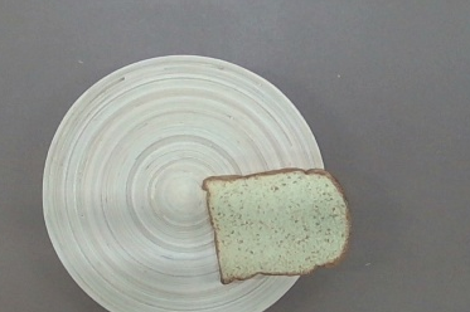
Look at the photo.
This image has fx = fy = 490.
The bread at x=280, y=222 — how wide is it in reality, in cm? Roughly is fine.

Looks like 14 cm.

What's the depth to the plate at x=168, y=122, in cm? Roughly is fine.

53 cm or so.

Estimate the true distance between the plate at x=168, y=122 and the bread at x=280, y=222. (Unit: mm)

Looks like 159 mm.

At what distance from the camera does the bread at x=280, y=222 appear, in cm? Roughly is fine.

It's 50 cm away.

